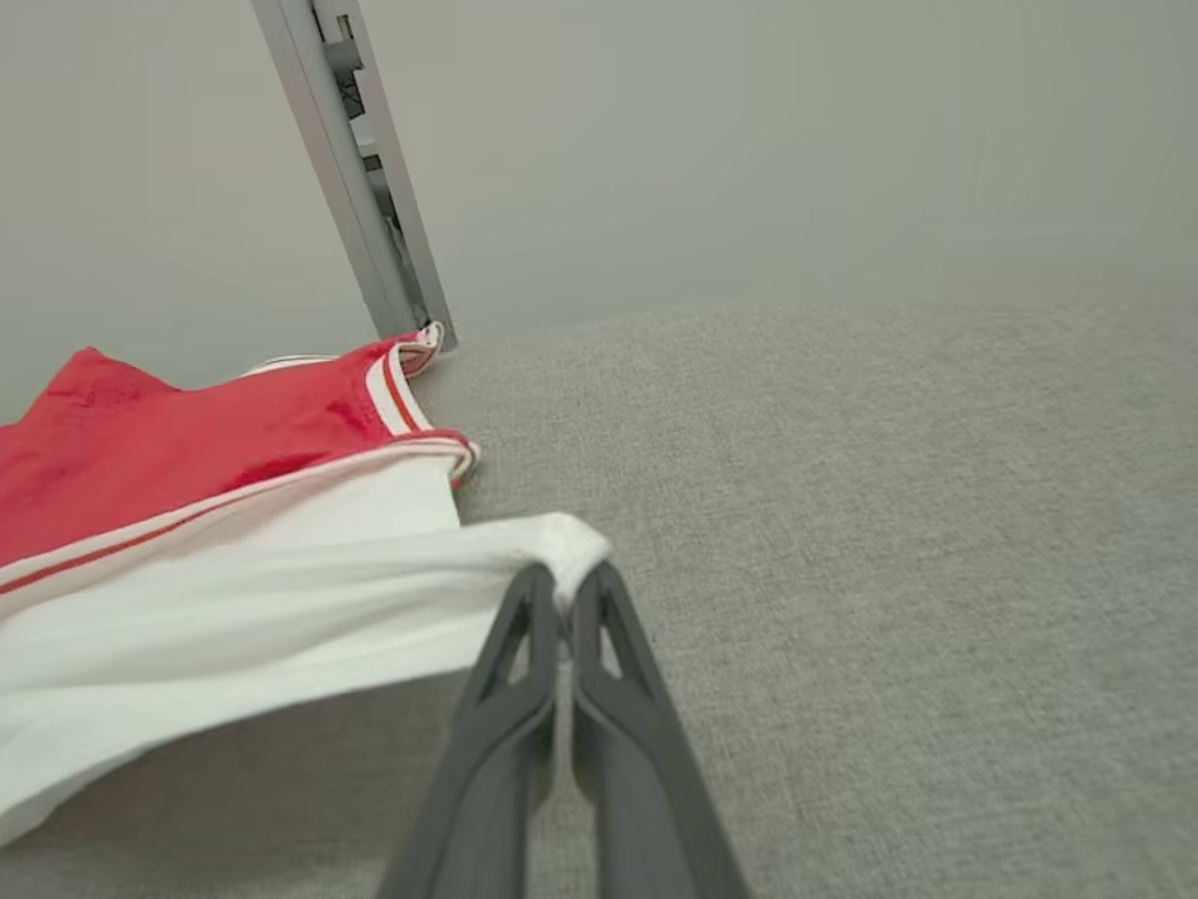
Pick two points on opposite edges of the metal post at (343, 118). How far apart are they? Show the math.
Physical size: about 6.9 cm
Endpoints: (301, 133), (387, 104)
Size in pixels = sqrt((387 - 301)^2 + (133 - 104)^2) = 91 px
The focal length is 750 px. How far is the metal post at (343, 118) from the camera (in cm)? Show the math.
Distance = focal length * physical size / size in pixels = 750 * 6.9 / 91 = 56.9 cm
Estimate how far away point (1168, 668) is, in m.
0.16
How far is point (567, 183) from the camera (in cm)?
59.8
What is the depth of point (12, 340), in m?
0.64
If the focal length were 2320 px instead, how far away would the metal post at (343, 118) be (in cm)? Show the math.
Distance = focal length * physical size / size in pixels = 2320 * 6.9 / 91 = 175.9 cm
